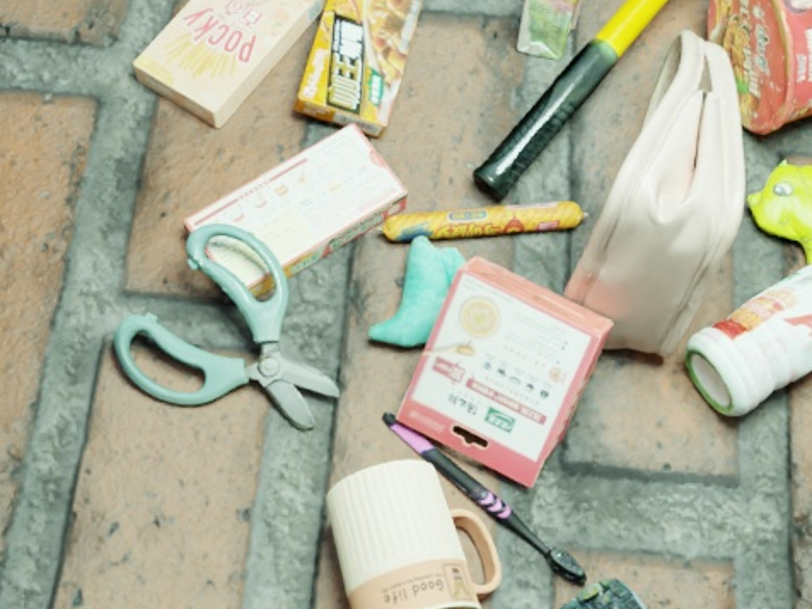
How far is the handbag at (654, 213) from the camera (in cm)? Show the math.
Opposite edges: (732, 65), (608, 347)
True span across the line of sight: about 22.7 cm
Apparent span = sqrt((732 - 608)^2 + (347 - 65)^2) = 308 px
Focal length: about 1570 px
Distance from the camera = focal length * true span / apparent span = 1570 * 22.7 / 308 = 115.7 cm
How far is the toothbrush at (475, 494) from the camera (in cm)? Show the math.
Opposite edges: (387, 413), (585, 583)
True span across the line of sight: about 18.5 cm
Apparent span = sqrt((585 - 387)^2 + (583 - 413)^2) = 261 px
Distance from the camera = focal length * true span / apparent span = 1570 * 18.5 / 261 = 111.3 cm
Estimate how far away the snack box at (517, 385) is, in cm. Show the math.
Opposite edges: (540, 285), (465, 457)
True span across the line of sight: about 13.4 cm
Apparent span = sqrt((540 - 465)^2 + (457 - 285)^2) = 188 px
Distance from the camera = focal length * true span / apparent span = 1570 * 13.4 / 188 = 111.9 cm
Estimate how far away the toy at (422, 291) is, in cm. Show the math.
Opposite edges: (440, 245), (394, 346)
True span across the line of sight: about 8.3 cm
Apparent span = sqrt((440 - 394)^2 + (346 - 245)^2) = 111 px
Distance from the camera = focal length * true span / apparent span = 1570 * 8.3 / 111 = 117.4 cm
